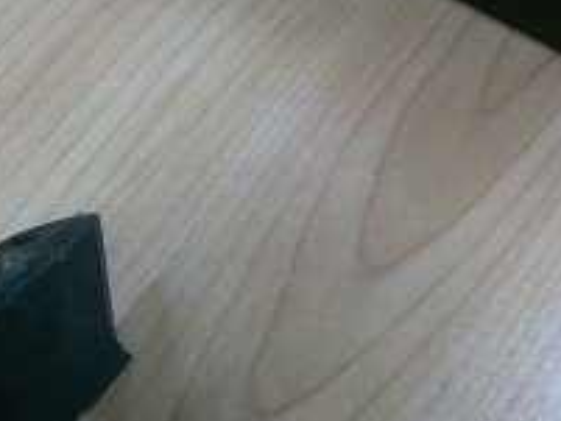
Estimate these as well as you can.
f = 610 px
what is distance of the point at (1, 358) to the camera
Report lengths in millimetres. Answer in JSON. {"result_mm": 65}
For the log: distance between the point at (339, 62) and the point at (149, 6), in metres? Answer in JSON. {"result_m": 0.042}
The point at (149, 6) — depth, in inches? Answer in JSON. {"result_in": 5.1}
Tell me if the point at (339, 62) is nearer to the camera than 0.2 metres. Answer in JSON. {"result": true}
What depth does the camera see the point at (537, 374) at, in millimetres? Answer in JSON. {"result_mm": 89}
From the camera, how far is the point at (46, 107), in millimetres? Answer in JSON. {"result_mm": 120}
